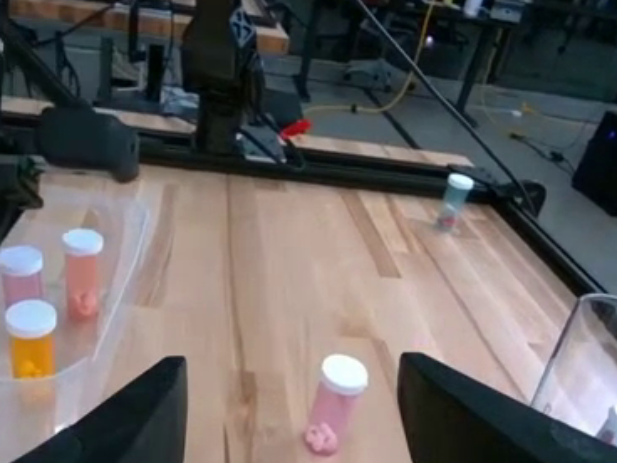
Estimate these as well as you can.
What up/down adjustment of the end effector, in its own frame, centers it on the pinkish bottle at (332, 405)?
Down 4.3 inches
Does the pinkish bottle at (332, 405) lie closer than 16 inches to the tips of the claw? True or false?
True
